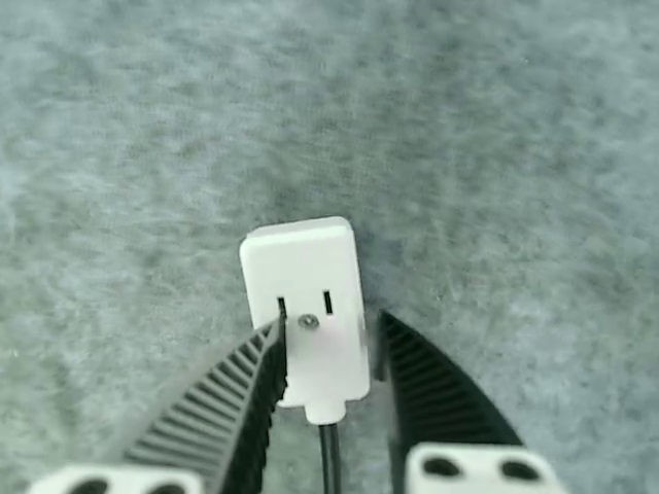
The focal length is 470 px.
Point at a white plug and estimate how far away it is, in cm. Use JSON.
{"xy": [301, 268], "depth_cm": 11.6}
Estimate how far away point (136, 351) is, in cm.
13.5
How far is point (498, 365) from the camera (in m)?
0.147
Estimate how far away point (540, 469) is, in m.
0.071
